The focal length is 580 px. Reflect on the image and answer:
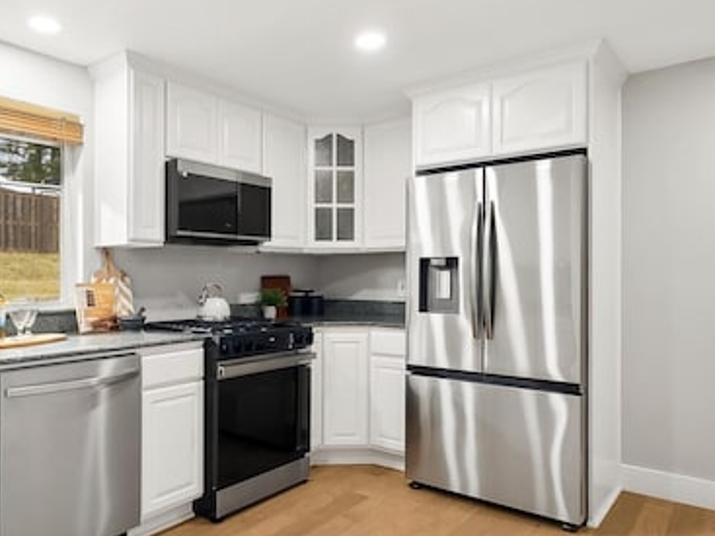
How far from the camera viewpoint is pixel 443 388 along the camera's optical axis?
334 centimetres

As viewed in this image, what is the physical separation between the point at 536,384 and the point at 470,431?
1.48 ft

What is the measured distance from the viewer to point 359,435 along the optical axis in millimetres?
3802

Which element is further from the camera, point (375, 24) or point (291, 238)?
point (291, 238)

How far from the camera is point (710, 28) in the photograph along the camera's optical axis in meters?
2.96

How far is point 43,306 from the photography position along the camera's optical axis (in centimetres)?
287

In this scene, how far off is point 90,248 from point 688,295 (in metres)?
3.30

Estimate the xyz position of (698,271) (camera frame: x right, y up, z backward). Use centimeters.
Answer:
(180, -2, -342)

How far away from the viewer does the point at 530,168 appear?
10.2 feet

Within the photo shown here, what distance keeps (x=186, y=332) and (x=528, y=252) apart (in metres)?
1.81

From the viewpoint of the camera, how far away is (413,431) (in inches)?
136

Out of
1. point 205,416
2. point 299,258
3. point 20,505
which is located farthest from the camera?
point 299,258

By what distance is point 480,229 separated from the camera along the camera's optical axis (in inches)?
126

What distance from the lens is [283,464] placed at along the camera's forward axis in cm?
330

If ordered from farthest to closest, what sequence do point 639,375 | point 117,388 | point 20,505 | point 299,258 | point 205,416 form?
point 299,258
point 639,375
point 205,416
point 117,388
point 20,505

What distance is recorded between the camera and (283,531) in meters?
2.80

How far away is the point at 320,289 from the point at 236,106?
176cm

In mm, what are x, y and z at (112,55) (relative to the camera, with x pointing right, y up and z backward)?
(-1314, 1133, -2917)

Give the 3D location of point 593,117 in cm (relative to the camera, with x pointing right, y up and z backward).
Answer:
(114, 75, -307)

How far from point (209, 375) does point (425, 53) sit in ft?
6.58

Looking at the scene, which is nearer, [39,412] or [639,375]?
[39,412]

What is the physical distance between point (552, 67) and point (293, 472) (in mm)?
2628

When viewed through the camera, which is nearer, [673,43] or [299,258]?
[673,43]
